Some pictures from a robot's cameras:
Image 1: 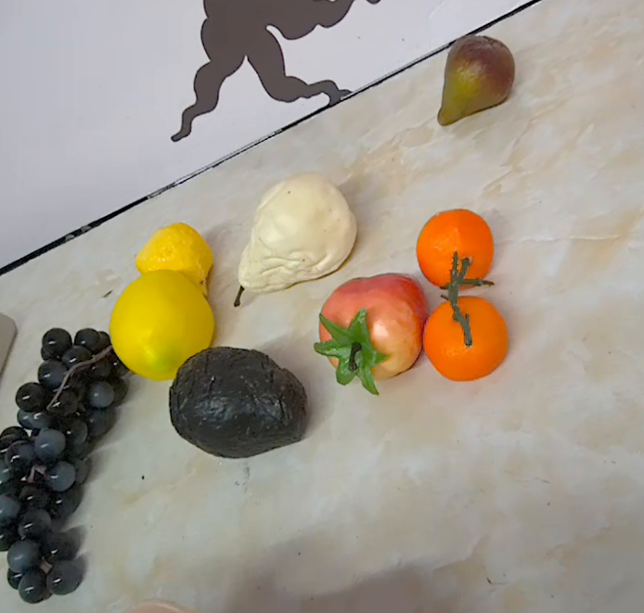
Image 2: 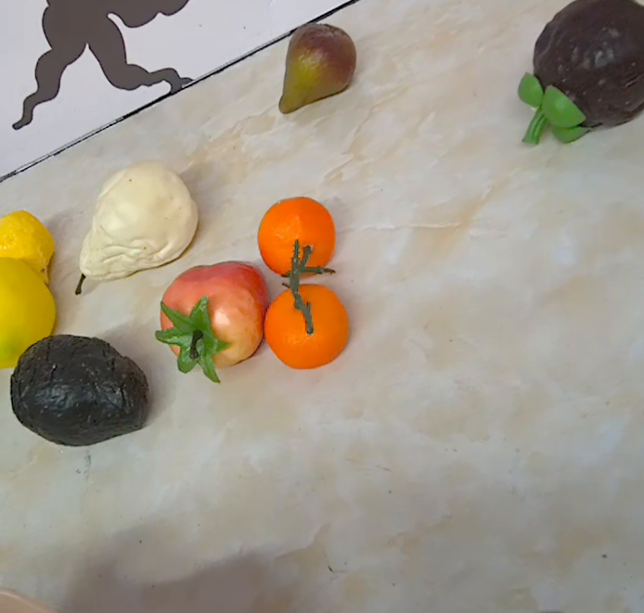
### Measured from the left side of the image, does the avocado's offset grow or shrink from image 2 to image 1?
grow

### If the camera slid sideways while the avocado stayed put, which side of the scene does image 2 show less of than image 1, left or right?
left

